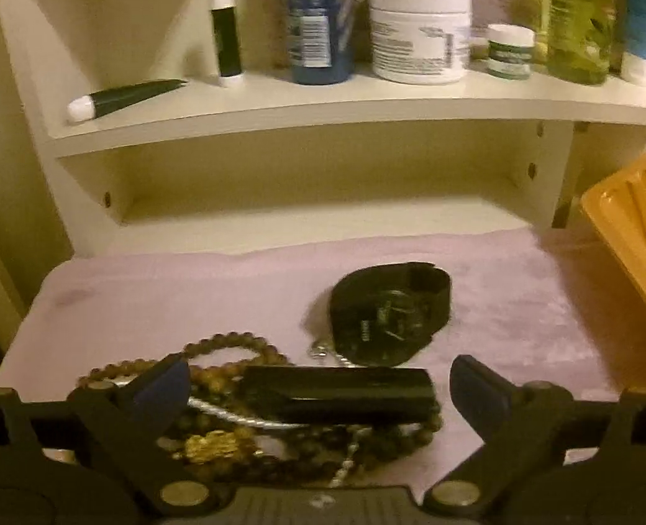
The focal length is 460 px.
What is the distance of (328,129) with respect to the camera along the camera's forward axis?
1.089 feet

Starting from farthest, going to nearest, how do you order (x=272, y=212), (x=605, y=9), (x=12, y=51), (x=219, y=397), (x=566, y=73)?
(x=272, y=212) > (x=566, y=73) > (x=605, y=9) > (x=12, y=51) > (x=219, y=397)

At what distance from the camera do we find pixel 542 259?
10.22 inches

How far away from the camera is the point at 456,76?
0.246 m

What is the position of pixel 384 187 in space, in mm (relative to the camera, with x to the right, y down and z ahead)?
(46, -56, 345)

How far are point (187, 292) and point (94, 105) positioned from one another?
0.411 feet

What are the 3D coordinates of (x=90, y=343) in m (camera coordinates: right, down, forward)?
(-0.125, 0.044, 0.225)

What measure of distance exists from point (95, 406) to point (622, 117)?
30.3cm

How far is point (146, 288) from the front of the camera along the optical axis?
0.851ft

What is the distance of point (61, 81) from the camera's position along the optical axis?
0.780 ft

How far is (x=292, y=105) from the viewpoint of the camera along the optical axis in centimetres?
23.3

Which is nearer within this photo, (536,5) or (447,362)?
(447,362)

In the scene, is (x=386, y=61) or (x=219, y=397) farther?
(x=386, y=61)

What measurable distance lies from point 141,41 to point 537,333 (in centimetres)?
31.1

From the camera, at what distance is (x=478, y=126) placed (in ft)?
1.080

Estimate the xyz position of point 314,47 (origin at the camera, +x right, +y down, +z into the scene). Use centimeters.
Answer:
(-0.5, -12.0, 24.0)

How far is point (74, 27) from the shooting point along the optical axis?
0.797 feet

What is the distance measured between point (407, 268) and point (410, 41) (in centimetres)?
12.5

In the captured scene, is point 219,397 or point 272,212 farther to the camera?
point 272,212

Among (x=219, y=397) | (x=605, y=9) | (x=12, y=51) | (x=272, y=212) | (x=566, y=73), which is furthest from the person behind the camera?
(x=272, y=212)

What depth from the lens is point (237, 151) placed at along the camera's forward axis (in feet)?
1.120

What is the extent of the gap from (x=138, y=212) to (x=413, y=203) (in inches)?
8.27

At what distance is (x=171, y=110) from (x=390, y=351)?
17.6 cm
